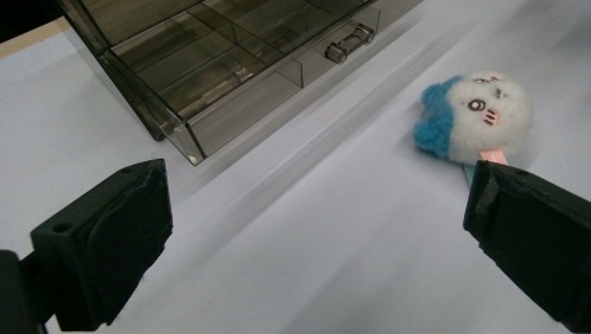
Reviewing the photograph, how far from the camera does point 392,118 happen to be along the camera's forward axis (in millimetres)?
205

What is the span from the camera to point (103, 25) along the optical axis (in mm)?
156

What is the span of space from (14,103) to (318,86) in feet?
0.861

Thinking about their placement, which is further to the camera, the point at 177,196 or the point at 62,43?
the point at 62,43

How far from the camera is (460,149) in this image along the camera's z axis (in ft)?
0.531

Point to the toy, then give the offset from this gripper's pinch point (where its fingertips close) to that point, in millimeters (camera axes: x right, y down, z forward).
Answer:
(474, 116), offset (84, -34, 45)

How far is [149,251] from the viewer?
8.0 cm

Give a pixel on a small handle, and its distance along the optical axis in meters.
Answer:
[346, 42], 0.181 meters

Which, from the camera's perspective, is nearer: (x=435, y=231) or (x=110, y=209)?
(x=110, y=209)

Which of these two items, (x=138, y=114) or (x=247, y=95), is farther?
(x=138, y=114)

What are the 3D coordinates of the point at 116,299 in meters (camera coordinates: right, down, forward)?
(-0.040, 0.030, 0.067)

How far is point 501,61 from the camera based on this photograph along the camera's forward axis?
22.7 centimetres

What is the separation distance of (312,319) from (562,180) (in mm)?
156

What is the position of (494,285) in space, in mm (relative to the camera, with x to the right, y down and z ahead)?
(92, 55, 140)

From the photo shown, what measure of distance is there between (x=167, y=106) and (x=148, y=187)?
8.0 centimetres

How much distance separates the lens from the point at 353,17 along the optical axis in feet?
0.581

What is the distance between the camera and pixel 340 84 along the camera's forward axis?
9.11 inches

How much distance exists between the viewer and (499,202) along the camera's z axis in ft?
0.254

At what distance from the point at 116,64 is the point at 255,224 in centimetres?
11.9
